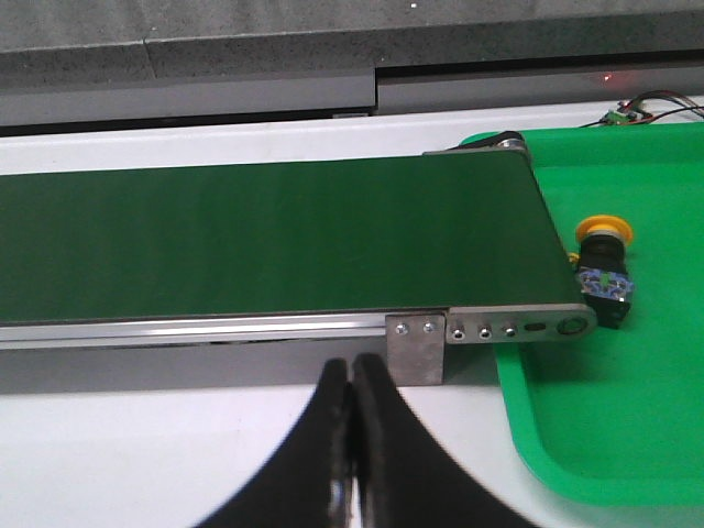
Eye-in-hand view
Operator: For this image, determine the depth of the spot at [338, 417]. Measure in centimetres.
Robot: Roughly 8.7 centimetres.
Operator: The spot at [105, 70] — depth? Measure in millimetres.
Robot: Roughly 536 millimetres.
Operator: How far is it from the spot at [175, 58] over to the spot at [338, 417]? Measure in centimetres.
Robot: Roughly 51.7 centimetres.
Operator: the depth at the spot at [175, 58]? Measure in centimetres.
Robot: Roughly 52.8 centimetres.
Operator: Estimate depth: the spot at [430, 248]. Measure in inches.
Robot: Roughly 13.1 inches.
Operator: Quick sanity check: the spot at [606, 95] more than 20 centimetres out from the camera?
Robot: Yes.
